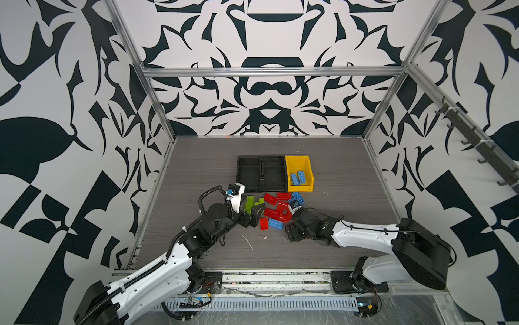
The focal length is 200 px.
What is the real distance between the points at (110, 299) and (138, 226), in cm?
57.3
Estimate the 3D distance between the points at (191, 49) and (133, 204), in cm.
72.7
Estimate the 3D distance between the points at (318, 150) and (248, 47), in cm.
67.0
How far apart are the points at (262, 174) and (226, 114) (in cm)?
42.1
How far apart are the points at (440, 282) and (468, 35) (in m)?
0.795
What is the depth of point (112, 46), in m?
0.787
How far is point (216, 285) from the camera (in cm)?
74.2
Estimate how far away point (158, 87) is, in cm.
103.0
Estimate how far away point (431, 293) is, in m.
0.739
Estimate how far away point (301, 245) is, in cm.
85.5
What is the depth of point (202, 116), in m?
1.140
